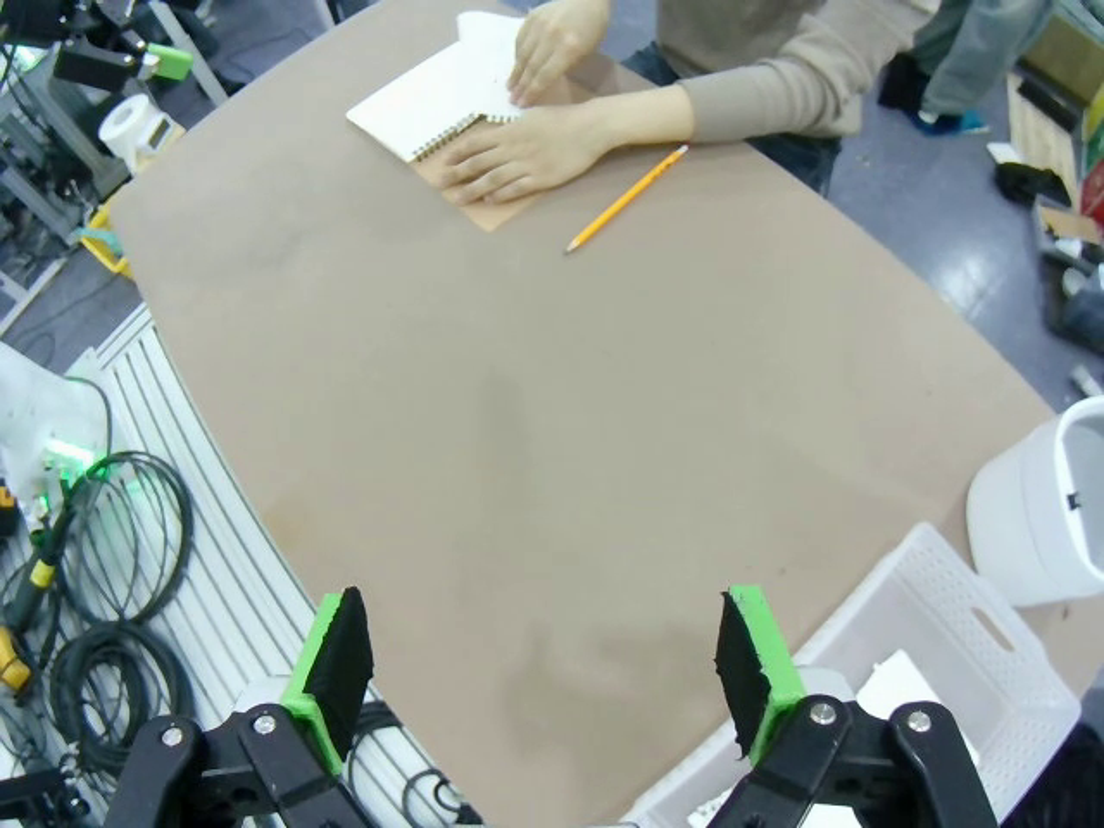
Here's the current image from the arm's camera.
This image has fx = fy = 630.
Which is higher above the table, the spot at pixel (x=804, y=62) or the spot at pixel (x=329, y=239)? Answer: The spot at pixel (x=804, y=62)
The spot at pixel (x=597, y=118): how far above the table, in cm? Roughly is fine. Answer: 5 cm
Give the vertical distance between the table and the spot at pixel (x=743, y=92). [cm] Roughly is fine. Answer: 6 cm
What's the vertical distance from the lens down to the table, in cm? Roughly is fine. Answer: 47 cm
